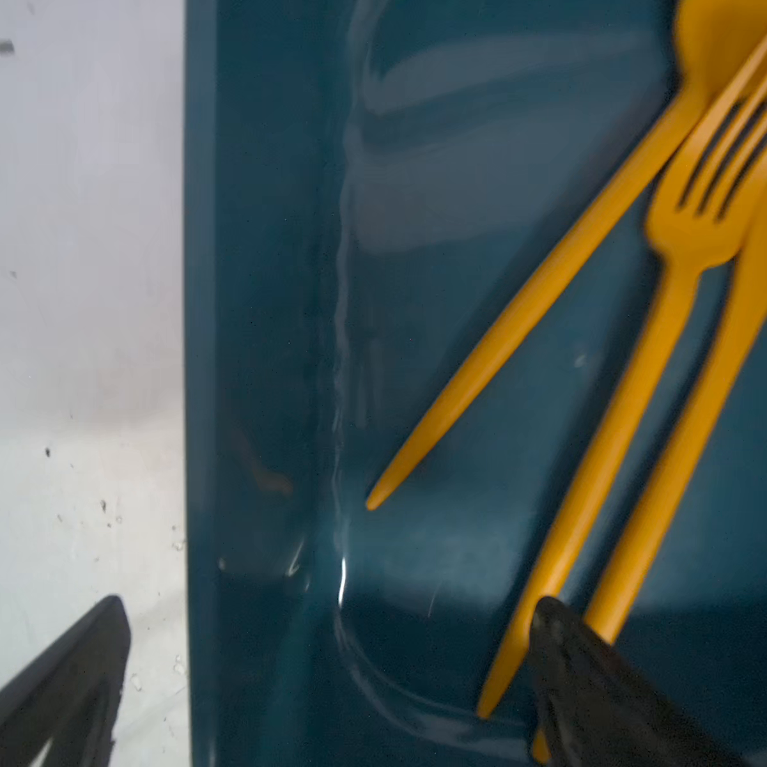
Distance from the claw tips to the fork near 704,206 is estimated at 13.0 centimeters.
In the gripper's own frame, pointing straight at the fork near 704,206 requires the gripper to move up.
